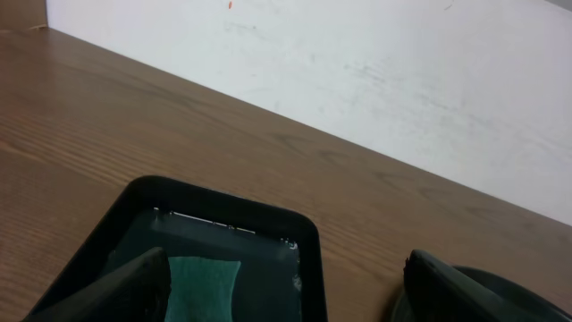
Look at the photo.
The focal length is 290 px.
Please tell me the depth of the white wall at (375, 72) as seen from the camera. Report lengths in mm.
545
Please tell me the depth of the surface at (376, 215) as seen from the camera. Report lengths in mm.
432
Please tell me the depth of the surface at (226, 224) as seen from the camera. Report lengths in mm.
308
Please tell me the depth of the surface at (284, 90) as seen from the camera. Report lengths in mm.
584
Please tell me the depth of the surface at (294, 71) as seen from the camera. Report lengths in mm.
563
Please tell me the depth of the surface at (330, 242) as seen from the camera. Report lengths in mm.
351
